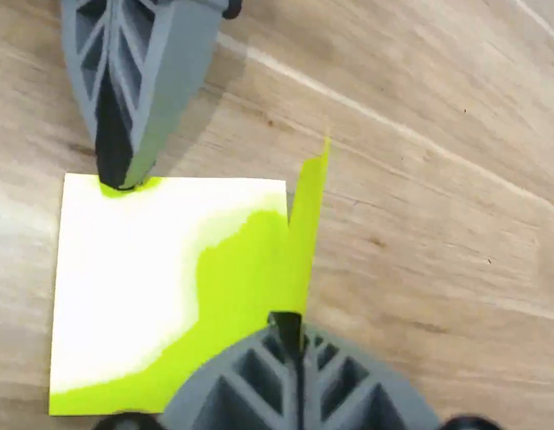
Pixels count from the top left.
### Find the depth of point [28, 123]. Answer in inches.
Roughly 6.5 inches.

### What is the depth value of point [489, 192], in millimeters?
Approximately 321 millimeters.

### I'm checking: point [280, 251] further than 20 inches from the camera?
no

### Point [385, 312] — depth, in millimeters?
The depth is 241 millimeters.

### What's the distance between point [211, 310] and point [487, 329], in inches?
~7.3 inches

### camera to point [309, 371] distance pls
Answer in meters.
Depth: 0.088 meters.

